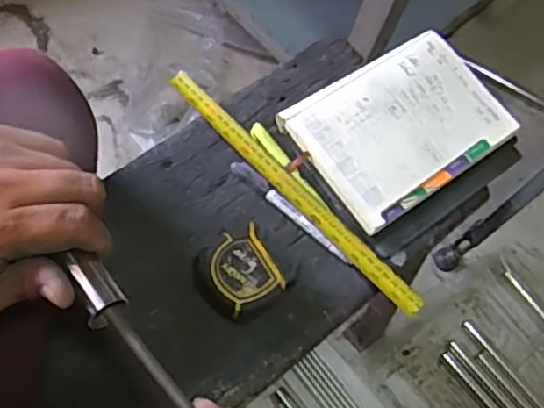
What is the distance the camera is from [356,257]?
0.633 m

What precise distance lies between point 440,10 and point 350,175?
21.90 inches

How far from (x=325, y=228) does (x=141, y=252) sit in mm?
175

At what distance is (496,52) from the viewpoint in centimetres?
122.1

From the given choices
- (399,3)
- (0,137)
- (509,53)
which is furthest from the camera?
(509,53)

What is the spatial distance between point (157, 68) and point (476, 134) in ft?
2.094

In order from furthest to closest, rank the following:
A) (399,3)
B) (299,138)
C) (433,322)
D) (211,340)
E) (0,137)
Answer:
(433,322), (399,3), (299,138), (211,340), (0,137)

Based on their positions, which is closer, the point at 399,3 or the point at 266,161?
the point at 266,161

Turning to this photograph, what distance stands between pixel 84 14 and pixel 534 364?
3.107 feet

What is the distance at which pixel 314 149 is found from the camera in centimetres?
65.7

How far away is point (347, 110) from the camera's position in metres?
0.671

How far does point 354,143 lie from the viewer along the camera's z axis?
2.170ft

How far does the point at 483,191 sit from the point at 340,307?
20.0 cm

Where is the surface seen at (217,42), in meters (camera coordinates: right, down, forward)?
(-0.094, -0.276, 1.156)

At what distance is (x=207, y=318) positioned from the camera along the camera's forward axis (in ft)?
1.972

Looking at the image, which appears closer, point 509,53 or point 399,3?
point 399,3

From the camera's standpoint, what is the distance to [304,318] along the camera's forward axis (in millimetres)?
611

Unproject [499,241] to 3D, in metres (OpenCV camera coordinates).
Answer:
(0.365, 0.061, 1.091)

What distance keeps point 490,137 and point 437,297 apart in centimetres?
42.8

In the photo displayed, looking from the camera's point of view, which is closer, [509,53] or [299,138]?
[299,138]

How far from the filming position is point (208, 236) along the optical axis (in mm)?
634

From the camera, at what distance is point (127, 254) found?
2.022 ft

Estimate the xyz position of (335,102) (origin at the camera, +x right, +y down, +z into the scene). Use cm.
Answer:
(6.3, -10.1, 67.5)
